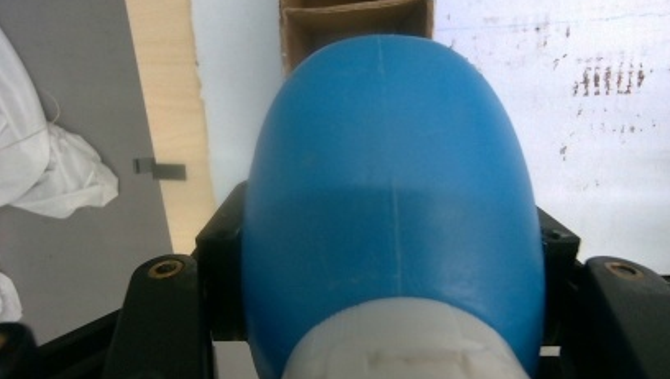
From this vantage point, how far off is the box @ (357, 12)? [cm] Return JSON.
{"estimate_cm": 24}
Is the gap between the camera and the bottle @ (393, 181) smaller than 3 cm? Return JSON.
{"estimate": false}
When you look at this picture and think about how far things are from the camera, which would you say is nearer, the surface at (66, 153) or the surface at (623, 35)? Return JSON.
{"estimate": "surface at (623, 35)"}
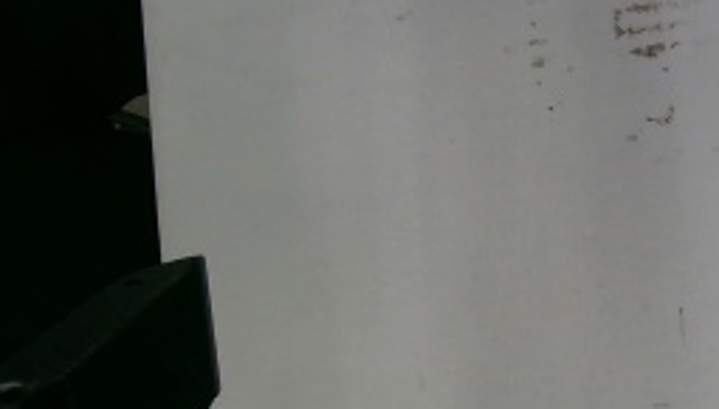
From this vantage point, how far off is the surface at (641, 314)? [cm] Return JSON.
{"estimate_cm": 27}
Is the gap between the camera and the bare white sheet @ (480, 258) smaller than 17 cm? Return JSON.
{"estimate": false}
